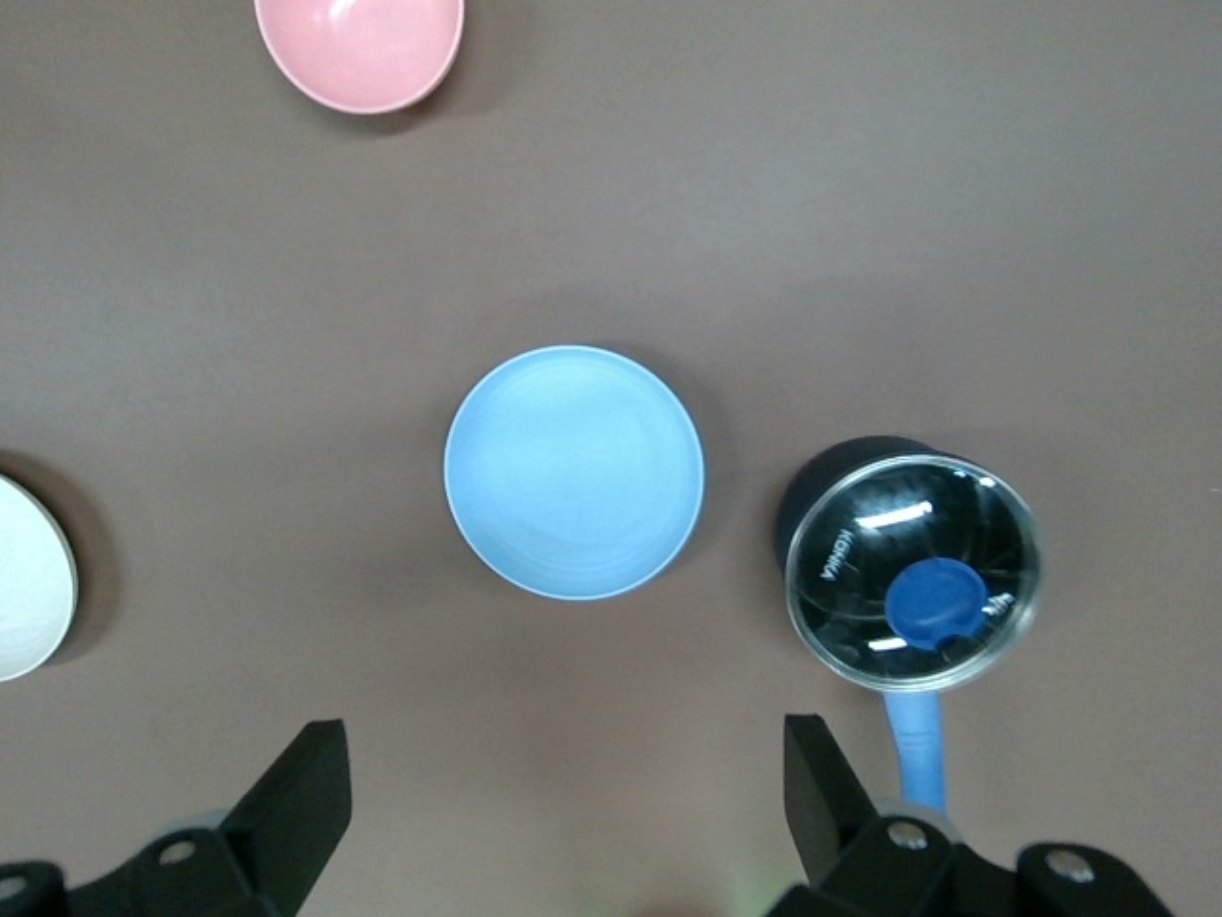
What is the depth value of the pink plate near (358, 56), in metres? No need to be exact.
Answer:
0.52 metres
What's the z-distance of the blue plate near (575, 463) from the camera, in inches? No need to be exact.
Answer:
23 inches
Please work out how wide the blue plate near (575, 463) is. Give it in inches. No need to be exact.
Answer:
8 inches
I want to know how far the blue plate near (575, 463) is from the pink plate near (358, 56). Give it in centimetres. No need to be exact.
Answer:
33 centimetres
